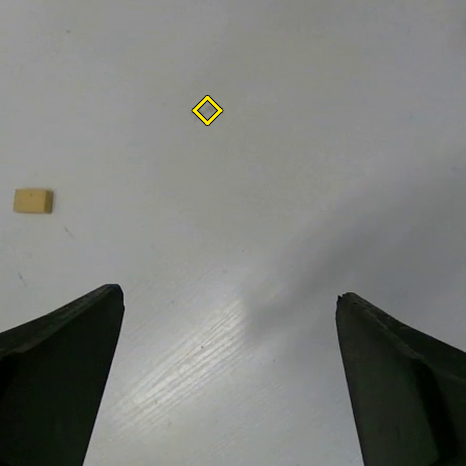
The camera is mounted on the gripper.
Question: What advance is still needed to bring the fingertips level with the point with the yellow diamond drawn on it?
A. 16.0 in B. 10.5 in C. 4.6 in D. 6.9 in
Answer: B. 10.5 in

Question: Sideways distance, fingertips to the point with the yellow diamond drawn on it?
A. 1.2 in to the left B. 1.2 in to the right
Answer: A. 1.2 in to the left

